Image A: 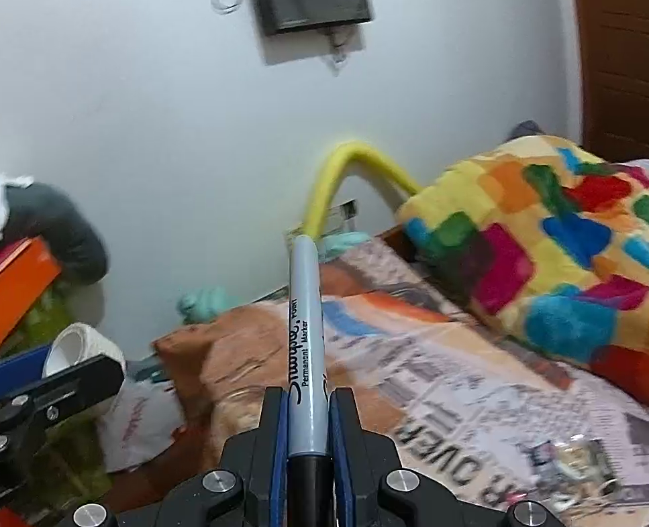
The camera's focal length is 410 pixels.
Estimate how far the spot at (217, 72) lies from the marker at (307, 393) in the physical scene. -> Straight line: 1227 millimeters.
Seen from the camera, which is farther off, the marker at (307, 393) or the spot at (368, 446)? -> I'd go with the marker at (307, 393).
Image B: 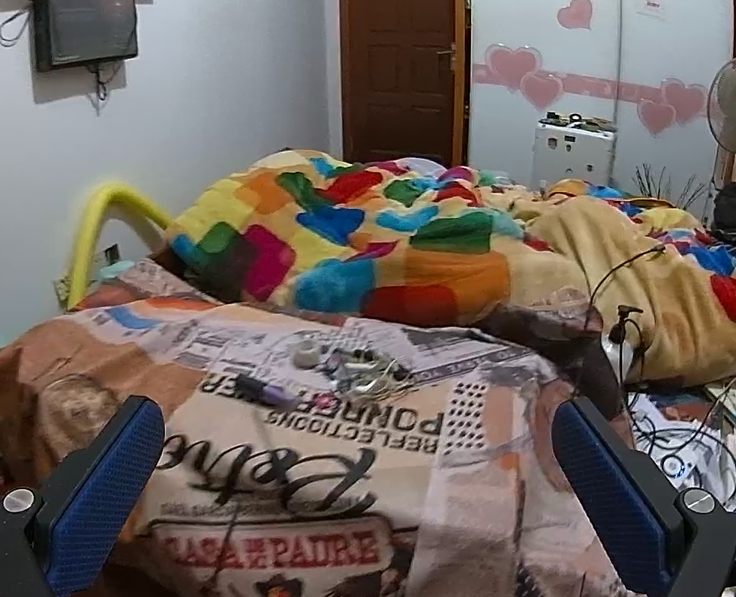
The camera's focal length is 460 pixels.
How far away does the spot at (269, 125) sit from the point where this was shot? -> Roughly 2385 millimeters from the viewpoint.
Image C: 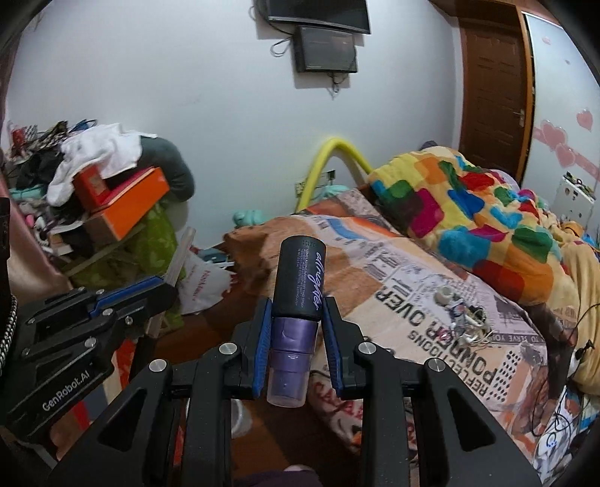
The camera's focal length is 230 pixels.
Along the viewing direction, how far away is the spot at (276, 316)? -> That's 106 millimeters.
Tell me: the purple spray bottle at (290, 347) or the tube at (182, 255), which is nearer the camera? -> Closer: the purple spray bottle
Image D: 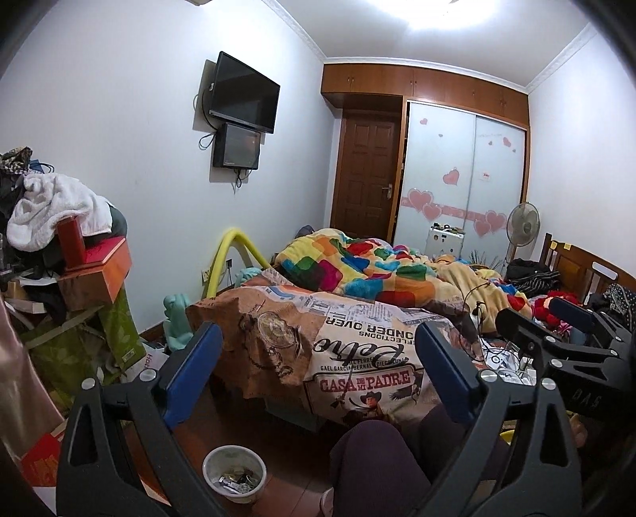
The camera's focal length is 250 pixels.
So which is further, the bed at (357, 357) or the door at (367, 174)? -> The door.
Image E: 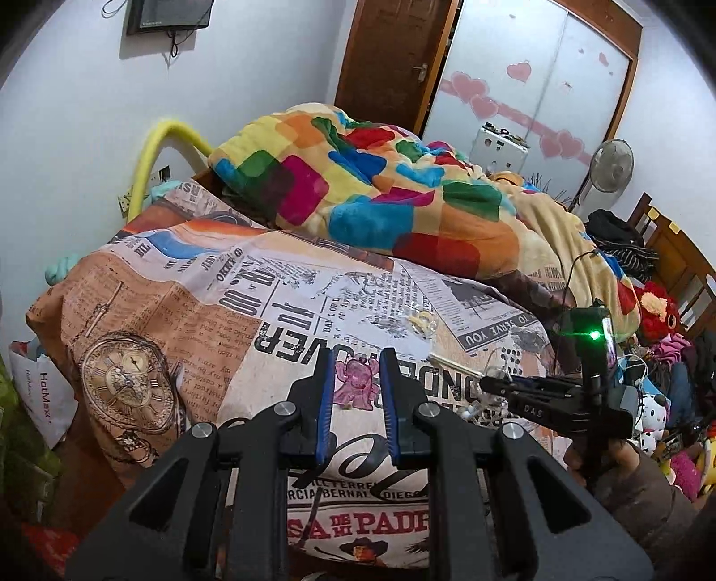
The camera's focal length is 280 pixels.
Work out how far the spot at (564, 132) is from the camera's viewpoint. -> 1438 millimeters from the camera.
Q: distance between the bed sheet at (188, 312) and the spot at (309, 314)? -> They're about 164 millimeters apart.
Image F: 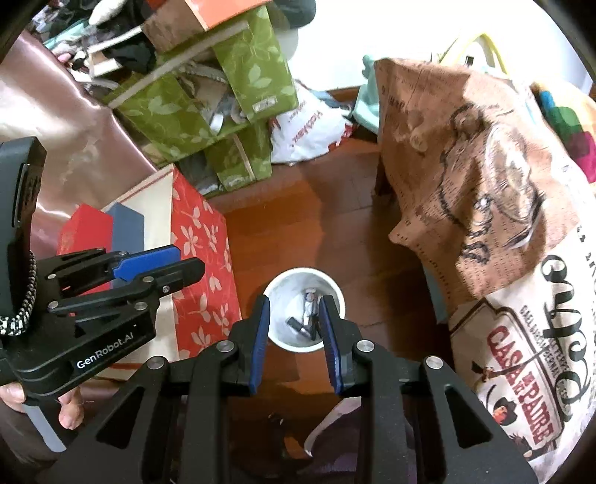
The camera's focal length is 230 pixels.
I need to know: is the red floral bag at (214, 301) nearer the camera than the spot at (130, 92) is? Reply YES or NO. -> NO
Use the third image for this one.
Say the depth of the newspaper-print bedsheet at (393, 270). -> It's about 511 millimeters away.
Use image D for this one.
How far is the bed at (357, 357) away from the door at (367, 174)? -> 2960 millimeters
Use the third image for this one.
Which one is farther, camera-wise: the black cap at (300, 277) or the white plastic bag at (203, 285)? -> The white plastic bag is further.
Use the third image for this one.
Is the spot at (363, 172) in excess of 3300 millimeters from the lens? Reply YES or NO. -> NO
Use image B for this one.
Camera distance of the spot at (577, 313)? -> Maybe 701 millimeters.
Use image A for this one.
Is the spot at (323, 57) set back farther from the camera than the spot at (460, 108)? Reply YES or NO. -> NO
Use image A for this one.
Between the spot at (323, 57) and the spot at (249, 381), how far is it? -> Looks like 1157 millimeters.
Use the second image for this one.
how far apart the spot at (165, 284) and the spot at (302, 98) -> approx 2125 millimeters
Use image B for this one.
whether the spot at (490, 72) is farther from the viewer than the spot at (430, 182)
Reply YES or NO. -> YES
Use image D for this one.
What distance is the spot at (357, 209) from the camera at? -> About 3360 millimeters from the camera.
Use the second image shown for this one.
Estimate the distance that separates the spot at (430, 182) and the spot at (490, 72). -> About 1241 millimeters.
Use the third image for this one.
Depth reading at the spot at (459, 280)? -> Depth: 446 millimeters.
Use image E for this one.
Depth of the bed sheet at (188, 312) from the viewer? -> I'd say 311 millimeters.
